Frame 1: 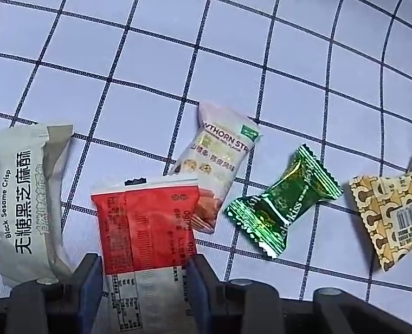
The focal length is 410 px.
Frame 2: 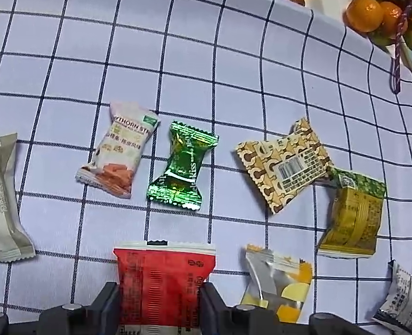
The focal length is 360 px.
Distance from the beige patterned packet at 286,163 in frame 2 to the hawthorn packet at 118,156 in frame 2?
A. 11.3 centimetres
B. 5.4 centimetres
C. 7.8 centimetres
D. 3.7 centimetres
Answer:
A
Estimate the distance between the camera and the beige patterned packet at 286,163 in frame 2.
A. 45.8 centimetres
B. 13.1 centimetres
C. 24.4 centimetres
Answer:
C
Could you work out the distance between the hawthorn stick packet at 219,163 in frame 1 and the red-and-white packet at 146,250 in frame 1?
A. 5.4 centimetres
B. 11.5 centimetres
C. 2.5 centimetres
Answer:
A
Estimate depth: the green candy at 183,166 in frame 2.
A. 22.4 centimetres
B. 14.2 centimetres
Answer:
A
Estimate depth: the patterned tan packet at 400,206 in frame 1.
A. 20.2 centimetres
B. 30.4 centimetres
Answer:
A
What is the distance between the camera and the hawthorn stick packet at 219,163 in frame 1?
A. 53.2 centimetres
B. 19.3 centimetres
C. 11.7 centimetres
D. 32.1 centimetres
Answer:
B
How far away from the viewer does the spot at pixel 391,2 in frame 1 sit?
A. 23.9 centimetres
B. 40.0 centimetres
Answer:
A
